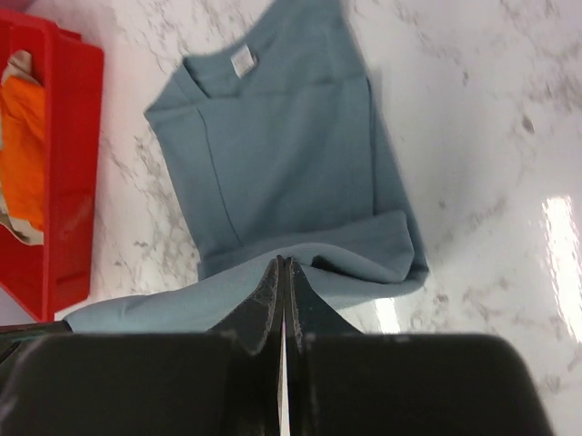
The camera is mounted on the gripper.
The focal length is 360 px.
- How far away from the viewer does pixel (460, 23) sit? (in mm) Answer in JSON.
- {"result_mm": 261}
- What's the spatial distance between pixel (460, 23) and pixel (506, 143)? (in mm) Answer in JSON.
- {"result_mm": 95}
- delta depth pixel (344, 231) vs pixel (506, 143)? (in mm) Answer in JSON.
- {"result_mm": 67}
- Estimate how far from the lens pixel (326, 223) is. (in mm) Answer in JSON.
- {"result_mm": 341}
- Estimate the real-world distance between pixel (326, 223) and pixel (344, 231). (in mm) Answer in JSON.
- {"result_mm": 23}
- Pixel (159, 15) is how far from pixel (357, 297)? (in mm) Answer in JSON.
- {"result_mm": 398}
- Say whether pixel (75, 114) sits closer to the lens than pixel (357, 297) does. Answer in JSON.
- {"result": false}
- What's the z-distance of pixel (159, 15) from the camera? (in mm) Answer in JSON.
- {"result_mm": 416}
